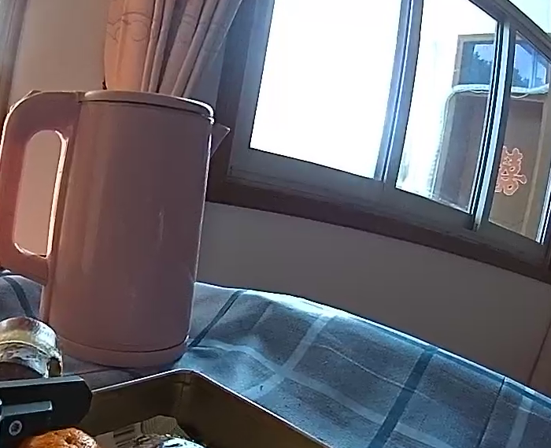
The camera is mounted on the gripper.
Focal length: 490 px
Question: Need depth of point [343, 316] from the camera. No need to be exact.
Answer: Around 47 cm.

Question: Need depth of point [20, 324] from the camera. No need to be exact.
Answer: Around 16 cm.

Question: Need depth of point [529, 101] from the camera. No need to be exact.
Answer: Around 196 cm.

Question: Need depth of point [493, 77] from the camera. No need to be exact.
Answer: Around 177 cm.

Question: Need depth of point [0, 49] from the camera. No need to be exact.
Answer: Around 91 cm.

Question: Need depth of point [386, 366] from the camera. No need to be exact.
Answer: Around 41 cm.

